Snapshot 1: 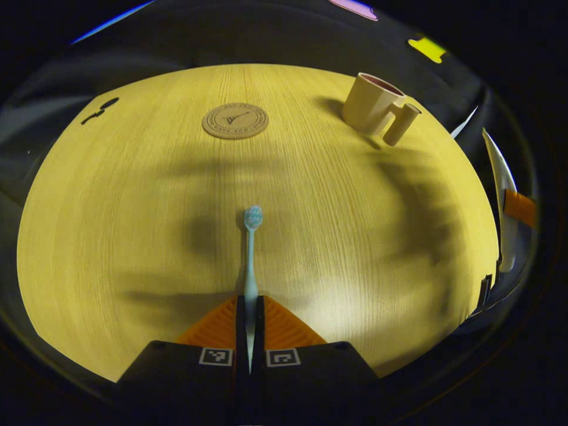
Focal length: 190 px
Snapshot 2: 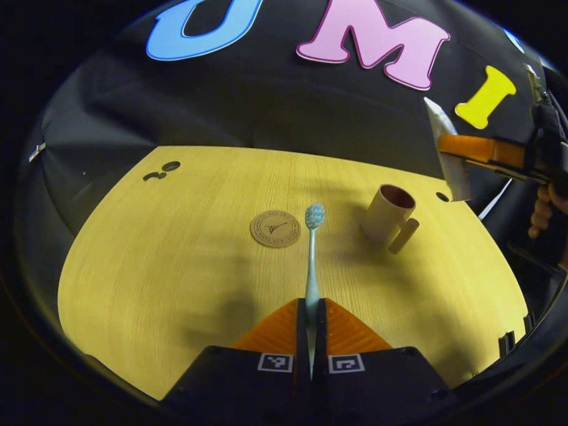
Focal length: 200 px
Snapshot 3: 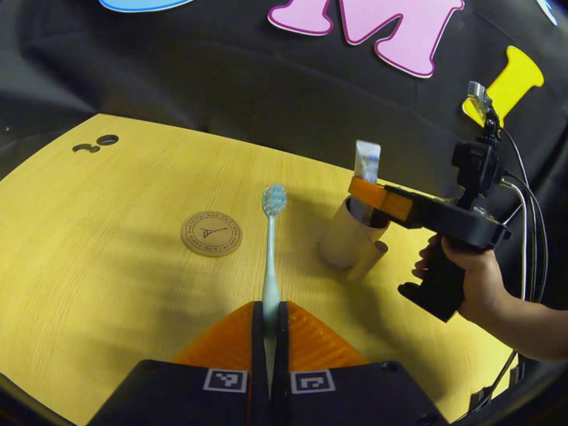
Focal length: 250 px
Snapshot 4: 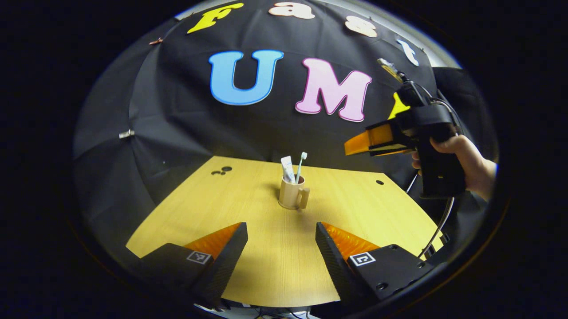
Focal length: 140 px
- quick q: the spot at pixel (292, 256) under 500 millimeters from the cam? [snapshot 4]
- yes
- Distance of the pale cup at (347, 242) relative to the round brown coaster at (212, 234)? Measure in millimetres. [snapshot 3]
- 191 millimeters
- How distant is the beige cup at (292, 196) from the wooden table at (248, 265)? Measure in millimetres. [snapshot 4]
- 275 millimeters
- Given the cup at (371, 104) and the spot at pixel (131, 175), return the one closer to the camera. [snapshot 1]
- the spot at pixel (131, 175)
